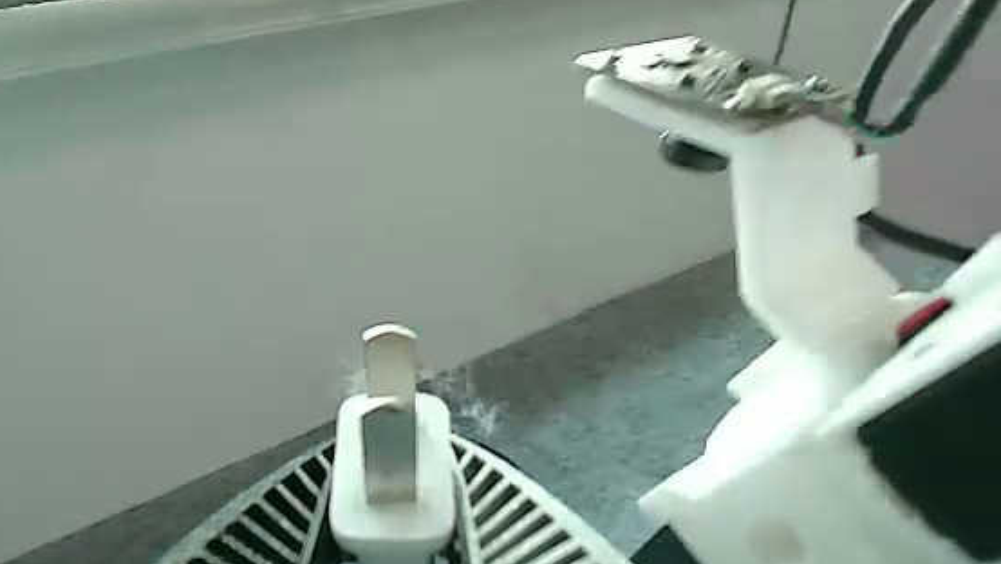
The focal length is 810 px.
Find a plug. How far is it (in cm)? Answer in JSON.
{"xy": [392, 479], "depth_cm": 11.1}
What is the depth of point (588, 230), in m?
0.588
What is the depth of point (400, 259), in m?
0.510
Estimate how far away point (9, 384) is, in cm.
40.8
